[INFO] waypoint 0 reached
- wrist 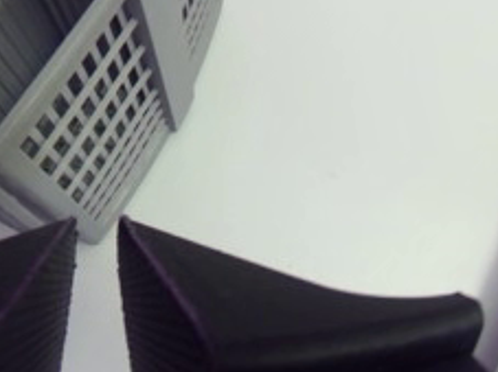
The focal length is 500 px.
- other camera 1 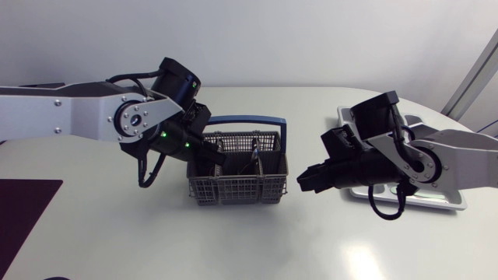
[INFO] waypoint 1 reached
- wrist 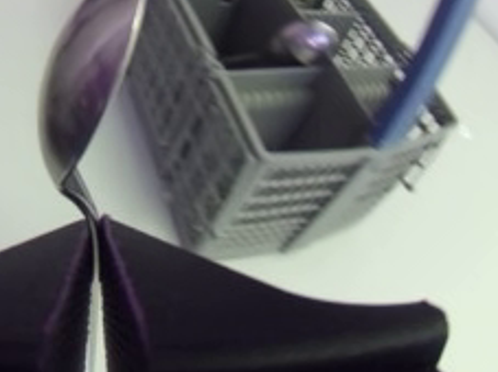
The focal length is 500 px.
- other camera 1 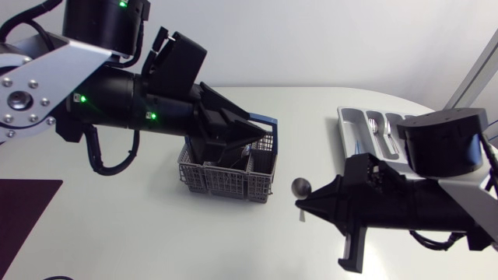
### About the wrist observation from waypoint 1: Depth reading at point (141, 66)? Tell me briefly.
From the lens, point (141, 66) is about 321 millimeters away.

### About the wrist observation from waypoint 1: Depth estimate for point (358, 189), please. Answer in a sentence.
Seen from the camera, point (358, 189) lies at a depth of 278 millimeters.

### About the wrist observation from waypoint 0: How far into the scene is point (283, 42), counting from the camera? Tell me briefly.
The distance between the lens and point (283, 42) is 246 millimeters.

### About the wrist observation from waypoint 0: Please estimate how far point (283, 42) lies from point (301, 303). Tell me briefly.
distance from point (283, 42) to point (301, 303) is roughly 206 millimeters

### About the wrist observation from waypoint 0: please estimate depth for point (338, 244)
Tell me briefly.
By my estimate, point (338, 244) is 216 millimeters from the camera.

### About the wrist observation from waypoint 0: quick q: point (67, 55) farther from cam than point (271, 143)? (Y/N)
N.

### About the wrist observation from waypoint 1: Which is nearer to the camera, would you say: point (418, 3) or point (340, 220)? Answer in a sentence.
Of point (418, 3) and point (340, 220), the lower depth value goes to point (340, 220).

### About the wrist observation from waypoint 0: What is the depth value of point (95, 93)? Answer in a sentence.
Relative to the camera, point (95, 93) sits at a depth of 137 millimeters.

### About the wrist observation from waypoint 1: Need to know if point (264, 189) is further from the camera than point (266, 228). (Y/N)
N.

